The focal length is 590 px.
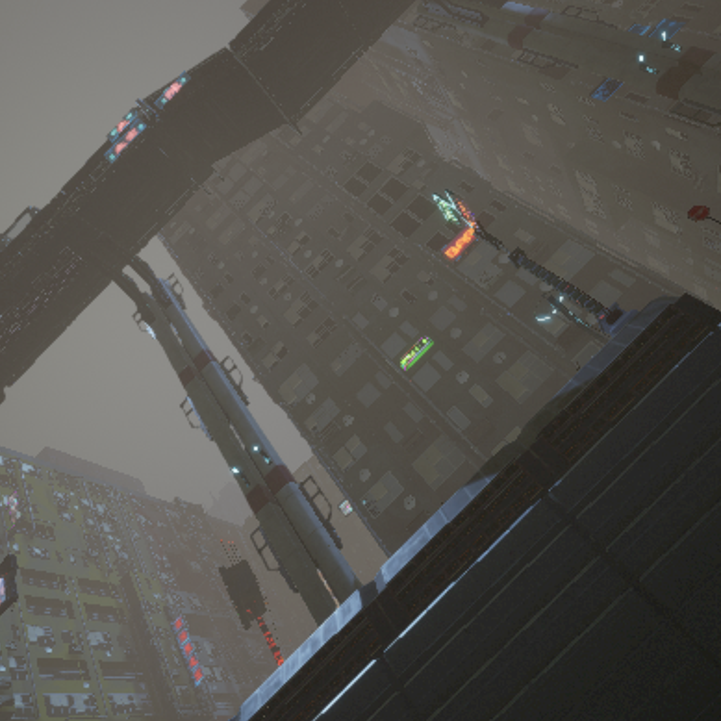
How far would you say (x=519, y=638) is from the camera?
14164mm

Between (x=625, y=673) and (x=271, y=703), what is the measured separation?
9.70 meters

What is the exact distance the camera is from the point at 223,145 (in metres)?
35.2

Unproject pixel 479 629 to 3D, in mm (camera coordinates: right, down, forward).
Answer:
(2902, 6584, 14688)

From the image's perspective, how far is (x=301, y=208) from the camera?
4389 centimetres

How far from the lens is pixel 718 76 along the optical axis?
23440 millimetres

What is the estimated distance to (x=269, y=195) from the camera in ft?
145

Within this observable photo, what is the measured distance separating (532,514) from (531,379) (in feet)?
49.2

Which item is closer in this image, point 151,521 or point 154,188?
point 154,188

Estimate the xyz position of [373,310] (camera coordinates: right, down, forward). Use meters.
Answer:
(0.72, -2.91, 34.09)

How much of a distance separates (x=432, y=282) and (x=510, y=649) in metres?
23.8

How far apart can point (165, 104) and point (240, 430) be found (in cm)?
1903

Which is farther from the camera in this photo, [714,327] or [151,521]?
[151,521]

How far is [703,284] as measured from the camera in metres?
39.2

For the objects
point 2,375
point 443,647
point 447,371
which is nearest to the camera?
point 443,647

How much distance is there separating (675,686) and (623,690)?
103cm

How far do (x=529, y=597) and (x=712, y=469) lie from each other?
204 inches

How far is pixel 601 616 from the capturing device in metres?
13.6

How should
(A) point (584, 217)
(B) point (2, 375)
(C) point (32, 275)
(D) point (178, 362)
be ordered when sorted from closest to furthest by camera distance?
(D) point (178, 362) < (C) point (32, 275) < (B) point (2, 375) < (A) point (584, 217)

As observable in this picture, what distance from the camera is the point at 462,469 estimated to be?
94.9 feet

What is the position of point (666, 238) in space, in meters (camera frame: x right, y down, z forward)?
(20.05, -8.07, 38.99)

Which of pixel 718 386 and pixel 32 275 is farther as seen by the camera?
pixel 32 275

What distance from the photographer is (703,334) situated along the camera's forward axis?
616 inches
